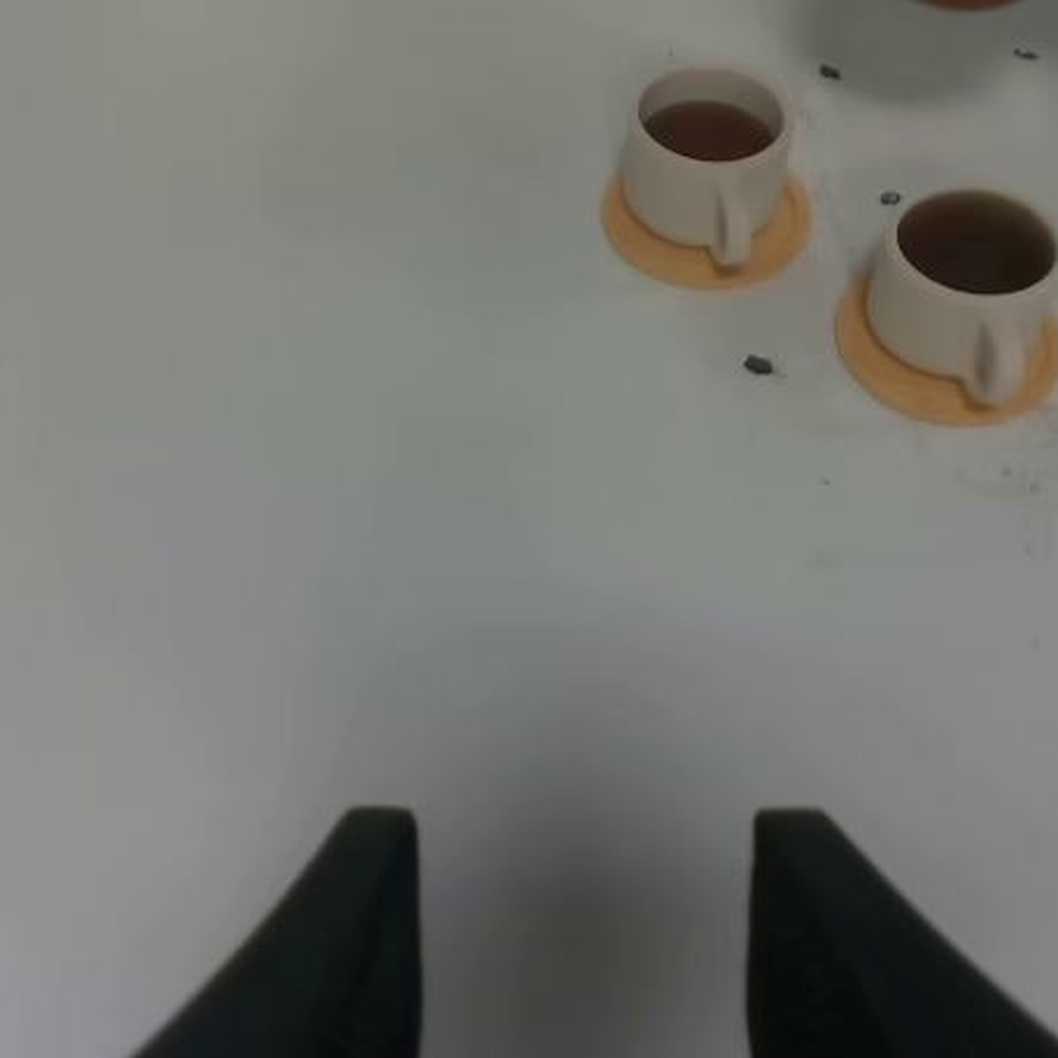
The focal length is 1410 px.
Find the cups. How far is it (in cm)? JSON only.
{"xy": [709, 152], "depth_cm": 52.1}
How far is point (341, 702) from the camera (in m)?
0.413
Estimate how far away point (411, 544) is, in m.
0.449
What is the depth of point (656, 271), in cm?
52.2
